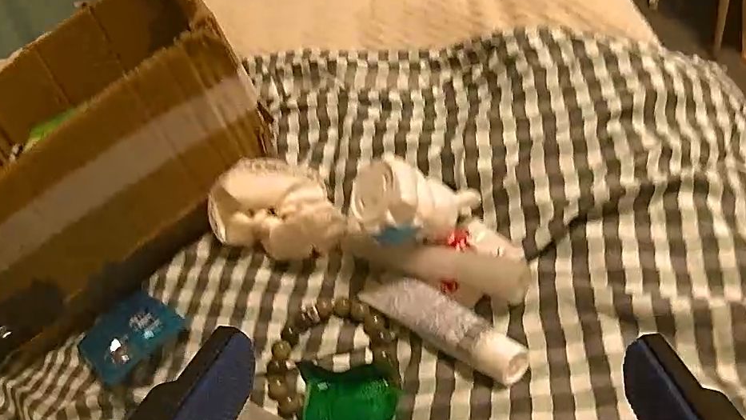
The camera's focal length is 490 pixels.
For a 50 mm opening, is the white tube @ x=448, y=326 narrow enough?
yes
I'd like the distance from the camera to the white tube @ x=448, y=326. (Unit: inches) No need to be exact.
9
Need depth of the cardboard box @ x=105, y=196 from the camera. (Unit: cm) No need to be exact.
26
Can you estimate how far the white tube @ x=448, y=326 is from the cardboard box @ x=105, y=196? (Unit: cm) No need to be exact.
22
